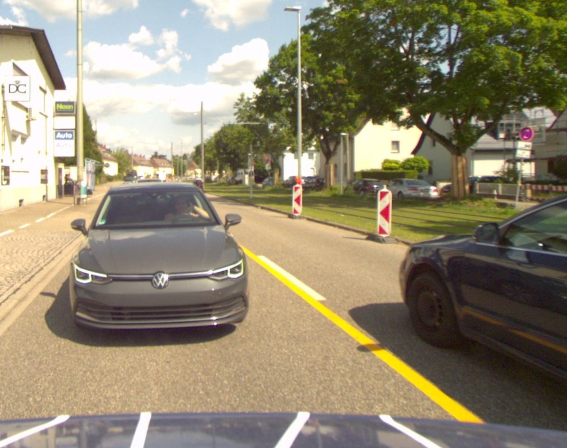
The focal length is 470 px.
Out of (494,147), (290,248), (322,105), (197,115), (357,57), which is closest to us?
(290,248)

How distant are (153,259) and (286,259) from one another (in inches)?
205

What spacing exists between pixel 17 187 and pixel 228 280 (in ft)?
57.8

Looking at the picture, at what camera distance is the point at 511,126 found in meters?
49.5

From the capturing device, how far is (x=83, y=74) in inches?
847

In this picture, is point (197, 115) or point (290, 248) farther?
point (197, 115)

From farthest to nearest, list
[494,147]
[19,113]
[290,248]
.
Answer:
[494,147], [19,113], [290,248]

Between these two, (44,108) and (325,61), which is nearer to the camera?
(44,108)

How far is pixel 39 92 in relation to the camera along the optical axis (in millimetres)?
21528

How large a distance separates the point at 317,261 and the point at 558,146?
3604cm

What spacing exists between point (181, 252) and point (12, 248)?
6.90 metres

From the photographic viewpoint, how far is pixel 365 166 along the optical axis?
214 ft

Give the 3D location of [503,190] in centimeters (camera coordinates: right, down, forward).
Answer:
(1357, -244, 3636)

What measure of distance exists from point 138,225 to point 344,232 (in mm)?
8316

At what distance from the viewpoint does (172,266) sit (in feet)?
14.0

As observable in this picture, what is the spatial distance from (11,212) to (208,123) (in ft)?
120

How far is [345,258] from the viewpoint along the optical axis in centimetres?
988

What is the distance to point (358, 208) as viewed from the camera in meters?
25.5

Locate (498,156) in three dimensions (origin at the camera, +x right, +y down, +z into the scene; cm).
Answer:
(1798, -634, 4880)

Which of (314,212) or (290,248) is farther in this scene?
(314,212)

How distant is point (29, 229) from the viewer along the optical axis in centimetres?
1278

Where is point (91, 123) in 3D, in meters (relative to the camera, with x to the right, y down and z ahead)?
(-29.59, -15.37, 66.55)

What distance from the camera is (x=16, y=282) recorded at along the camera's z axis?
6.51 m
